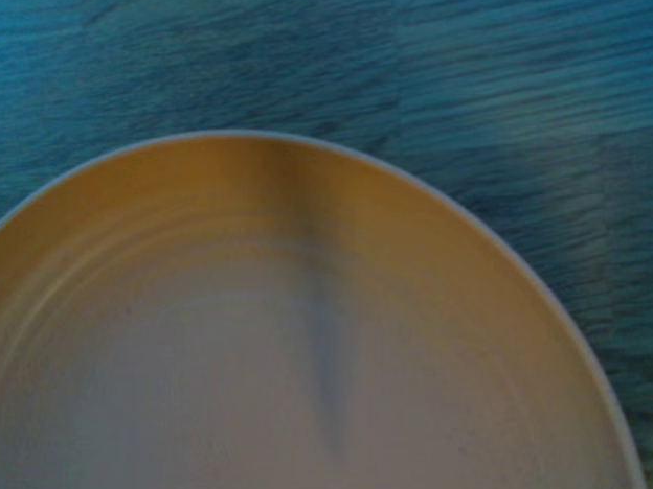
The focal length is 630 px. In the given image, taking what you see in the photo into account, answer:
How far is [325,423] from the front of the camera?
17.7cm

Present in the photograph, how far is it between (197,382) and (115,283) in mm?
41

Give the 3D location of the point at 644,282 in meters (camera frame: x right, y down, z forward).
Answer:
(0.083, 0.010, 0.163)

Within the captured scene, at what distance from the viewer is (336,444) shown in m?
0.176

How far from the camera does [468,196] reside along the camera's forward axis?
0.177m

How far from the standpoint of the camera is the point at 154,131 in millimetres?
207

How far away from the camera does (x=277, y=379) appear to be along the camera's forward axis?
183 millimetres

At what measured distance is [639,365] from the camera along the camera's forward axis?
162mm

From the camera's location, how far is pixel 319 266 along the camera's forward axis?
0.184 meters

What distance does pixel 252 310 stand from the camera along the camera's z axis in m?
0.188

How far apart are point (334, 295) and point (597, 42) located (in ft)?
0.329

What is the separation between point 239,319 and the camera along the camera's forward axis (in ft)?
0.620

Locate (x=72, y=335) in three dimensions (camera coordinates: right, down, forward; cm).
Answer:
(-8.0, 2.9, 20.1)

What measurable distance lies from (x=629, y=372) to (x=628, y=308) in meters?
0.016

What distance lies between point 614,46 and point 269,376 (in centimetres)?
13.3

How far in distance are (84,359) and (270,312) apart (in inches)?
2.49

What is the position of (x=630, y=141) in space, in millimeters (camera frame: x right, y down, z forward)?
(81, -27, 168)
